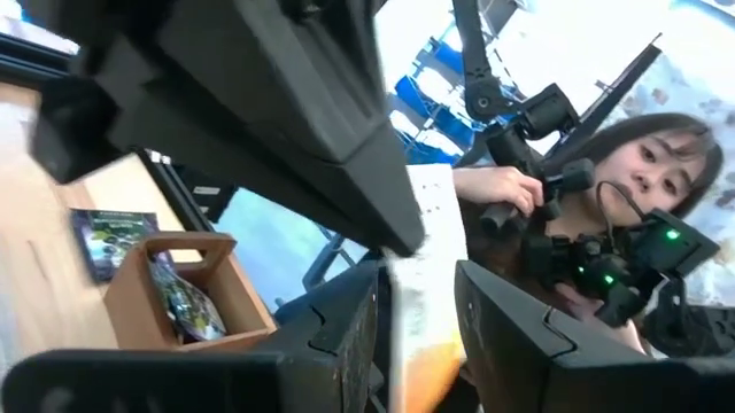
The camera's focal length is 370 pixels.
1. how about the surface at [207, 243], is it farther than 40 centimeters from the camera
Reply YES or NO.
NO
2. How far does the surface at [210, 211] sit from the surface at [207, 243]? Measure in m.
0.389 meters
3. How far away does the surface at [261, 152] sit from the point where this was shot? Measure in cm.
9.0 centimeters
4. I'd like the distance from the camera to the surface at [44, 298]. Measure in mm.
231 millimeters
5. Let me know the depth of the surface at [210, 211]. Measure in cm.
63.5 centimeters
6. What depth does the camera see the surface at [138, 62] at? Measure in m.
0.087 meters
